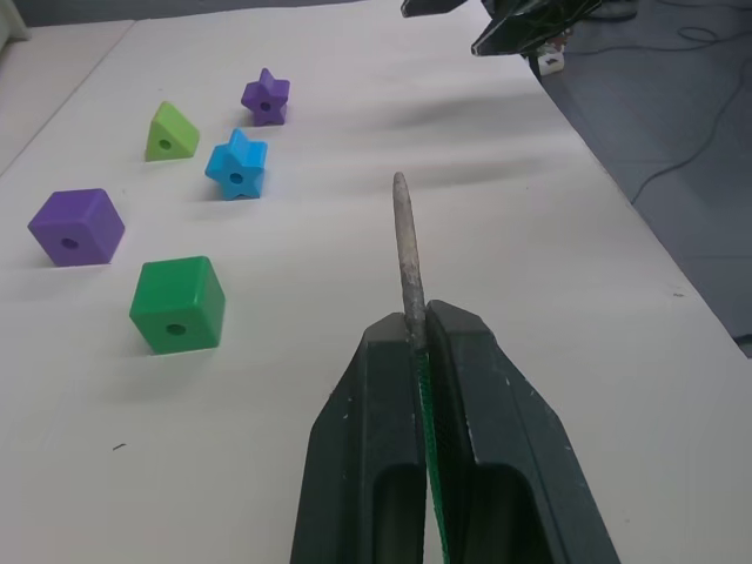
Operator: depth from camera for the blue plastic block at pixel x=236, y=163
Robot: ~262mm
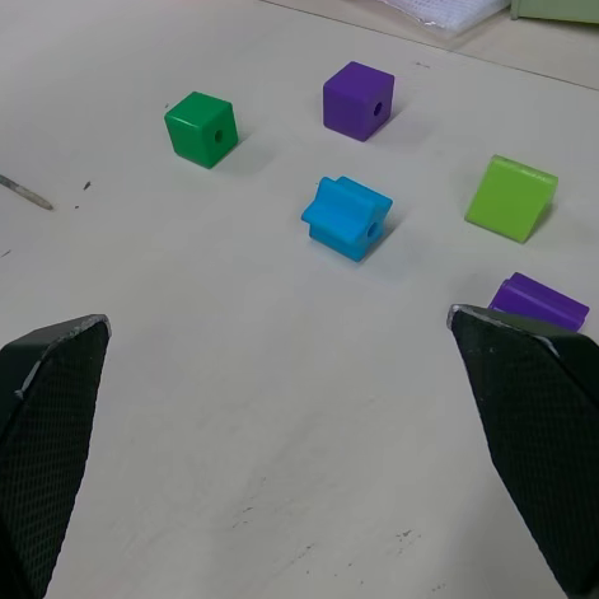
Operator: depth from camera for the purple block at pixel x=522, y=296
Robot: ~185mm
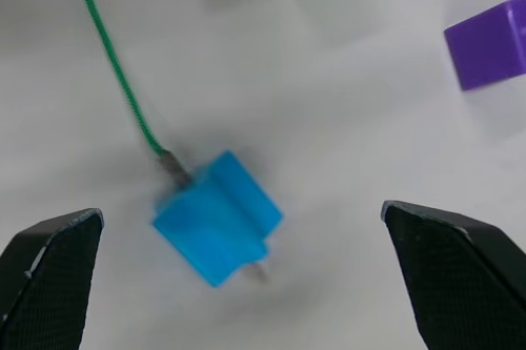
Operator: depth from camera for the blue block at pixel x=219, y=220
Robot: ~133mm
